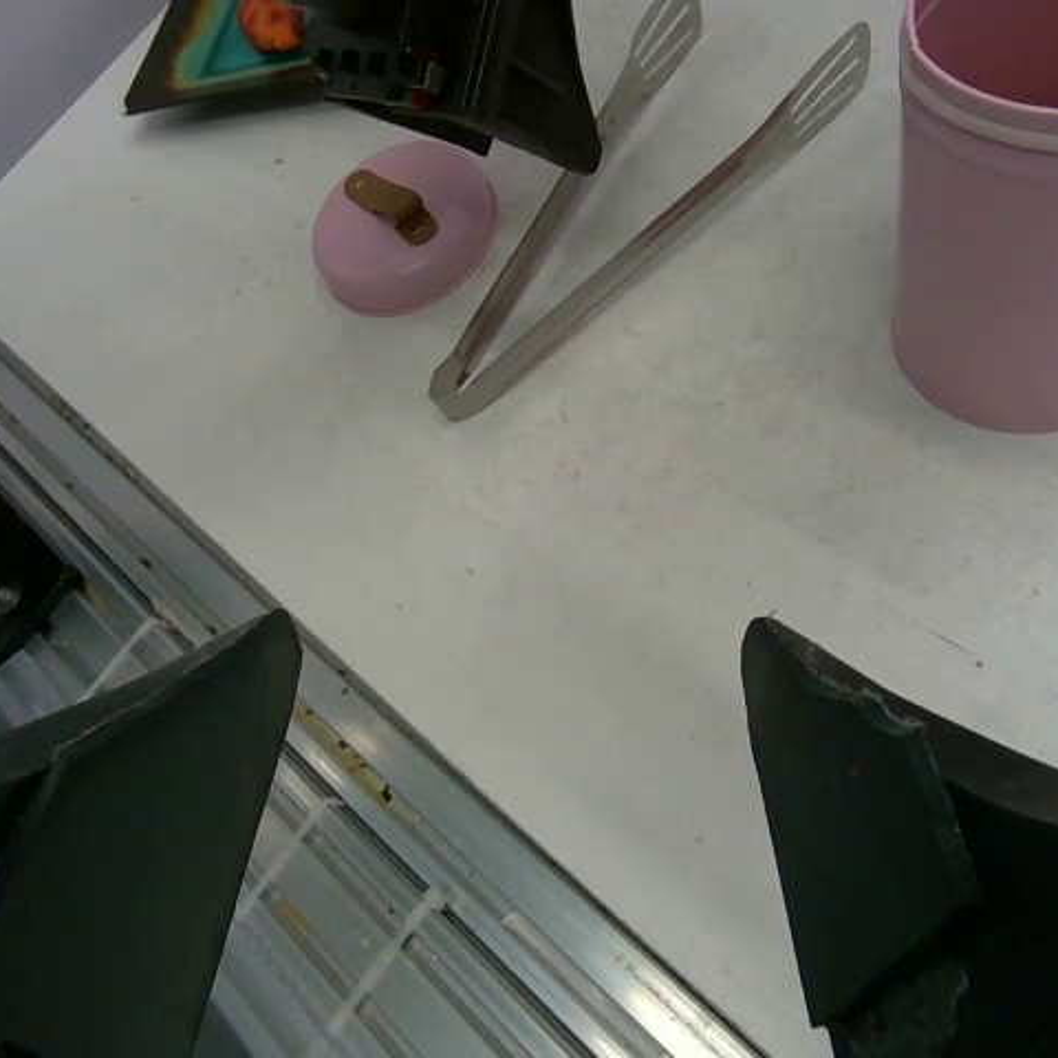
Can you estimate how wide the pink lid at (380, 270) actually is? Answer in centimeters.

~10.6 centimeters.

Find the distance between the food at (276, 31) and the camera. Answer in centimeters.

~58.6 centimeters.

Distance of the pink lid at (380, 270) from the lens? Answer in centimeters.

~46.3 centimeters.

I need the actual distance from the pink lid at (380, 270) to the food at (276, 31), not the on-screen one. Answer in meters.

~0.257 meters.

